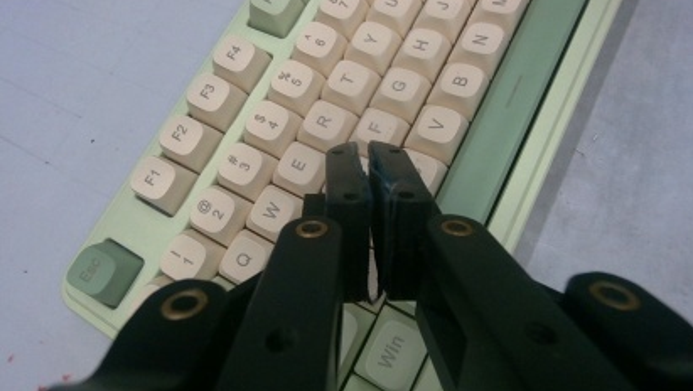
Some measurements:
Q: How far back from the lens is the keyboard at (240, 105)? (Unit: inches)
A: 6 inches
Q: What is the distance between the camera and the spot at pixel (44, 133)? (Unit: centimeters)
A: 20 centimeters
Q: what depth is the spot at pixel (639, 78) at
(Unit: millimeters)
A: 147 millimeters
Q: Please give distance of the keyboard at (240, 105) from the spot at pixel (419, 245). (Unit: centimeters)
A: 10 centimeters
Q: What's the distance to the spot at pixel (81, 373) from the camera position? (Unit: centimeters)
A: 15 centimeters
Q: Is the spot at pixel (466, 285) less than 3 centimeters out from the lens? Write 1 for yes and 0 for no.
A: 0
